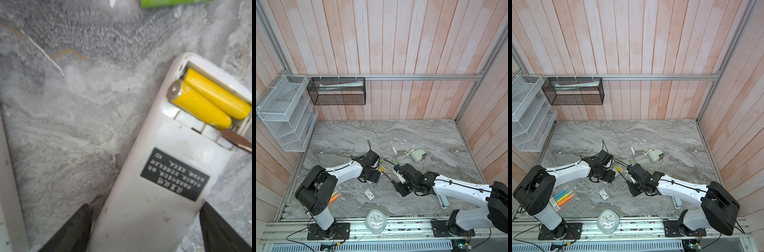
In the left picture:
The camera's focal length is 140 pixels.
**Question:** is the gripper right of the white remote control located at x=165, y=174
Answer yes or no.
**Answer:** no

